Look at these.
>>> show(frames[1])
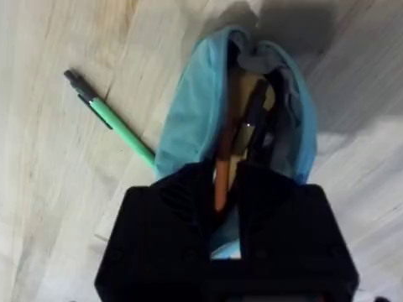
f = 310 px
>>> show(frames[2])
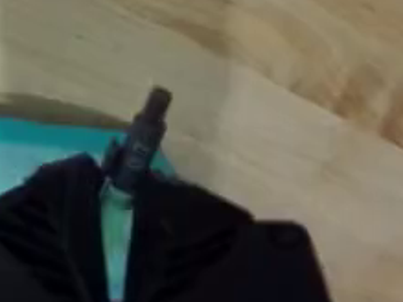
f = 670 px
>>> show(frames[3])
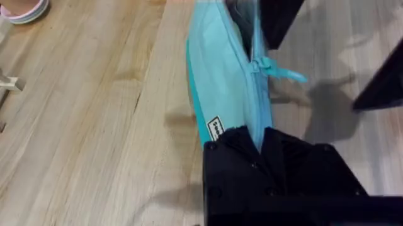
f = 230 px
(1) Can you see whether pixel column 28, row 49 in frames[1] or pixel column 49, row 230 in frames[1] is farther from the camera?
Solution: pixel column 49, row 230 in frames[1]
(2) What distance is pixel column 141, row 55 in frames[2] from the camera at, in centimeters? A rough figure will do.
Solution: 33
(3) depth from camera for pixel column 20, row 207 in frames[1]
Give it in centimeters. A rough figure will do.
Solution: 44
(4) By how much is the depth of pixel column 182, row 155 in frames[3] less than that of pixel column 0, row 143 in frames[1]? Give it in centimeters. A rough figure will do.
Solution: 10
